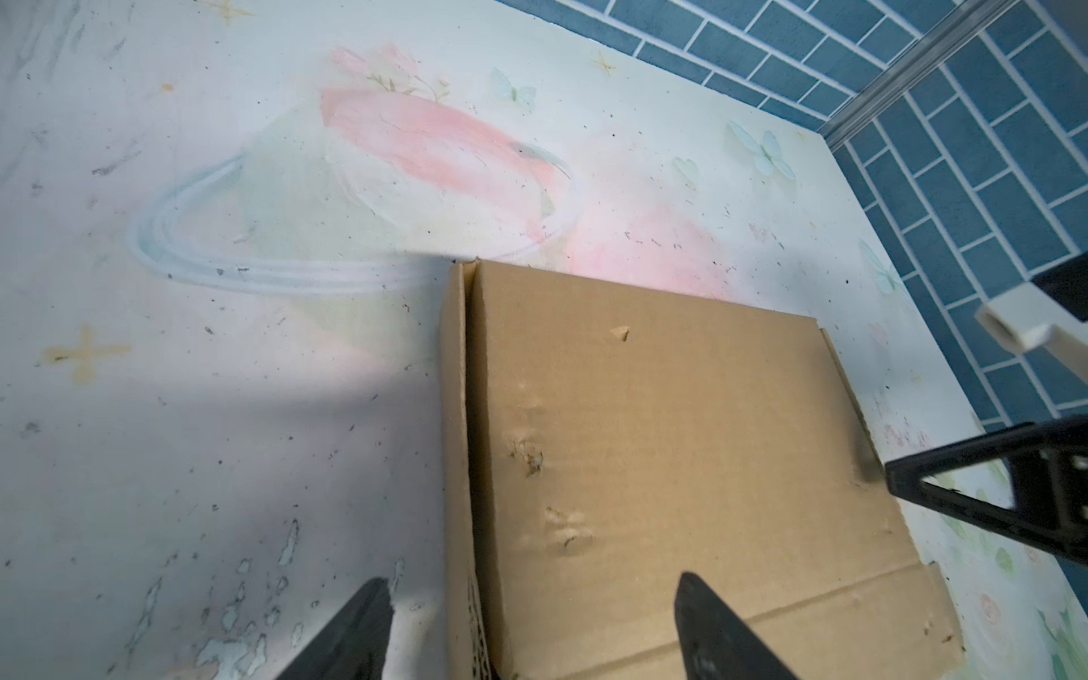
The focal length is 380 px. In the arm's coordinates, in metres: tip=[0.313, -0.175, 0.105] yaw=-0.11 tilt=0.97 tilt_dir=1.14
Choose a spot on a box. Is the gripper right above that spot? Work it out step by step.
Box: at (655, 435)
Spot straight below the gripper: (460, 583)
Error right in the image ≈ 0.091 m
Error up in the image ≈ 0.059 m
Image right, in the arm's axes = (cos(yaw), sin(yaw)) = (cos(-0.11), sin(-0.11)) = (0.994, -0.110)
Image up, in the arm's axes = (-sin(yaw), cos(yaw)) = (0.110, 0.994)
Move = error right × image right + error up × image up = 0.091 × (0.994, -0.110) + 0.059 × (0.110, 0.994) = (0.097, 0.049) m
Target = tip + move = (0.313, -0.175) + (0.097, 0.049) = (0.410, -0.126) m
Length of the move = √(0.097² + 0.049²) = 0.109 m
Lined up (within 0.02 m)? 0.109 ≥ 0.02, so no
